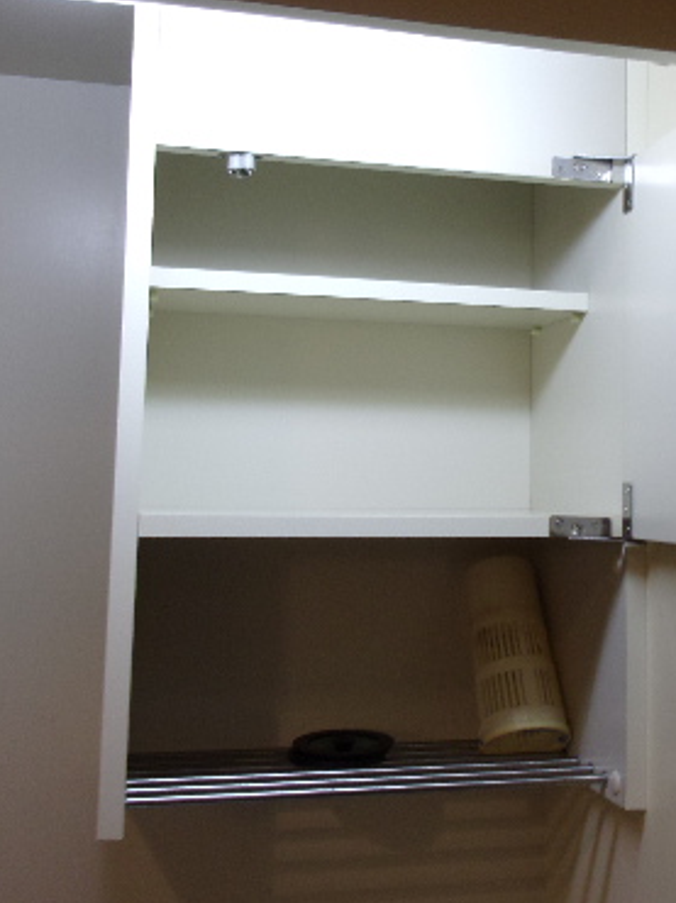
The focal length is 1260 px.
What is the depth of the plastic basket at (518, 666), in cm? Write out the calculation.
Edge pixels: (508, 554), (527, 755)
Real size ≈ 18.1 cm
Size in pixels = √((527 - 508)² + (755 - 554)²) = 202 px
Depth = focal length × real size / size in pixels = 1260 × 18.1 / 202 = 112.9 cm
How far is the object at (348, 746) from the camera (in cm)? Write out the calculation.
Edge pixels: (288, 748), (393, 748)
Real size ≈ 9.0 cm
Size in pixels = 393 - 288 = 105 px
Depth = focal length × real size / size in pixels = 1260 × 9.0 / 105 = 108.0 cm
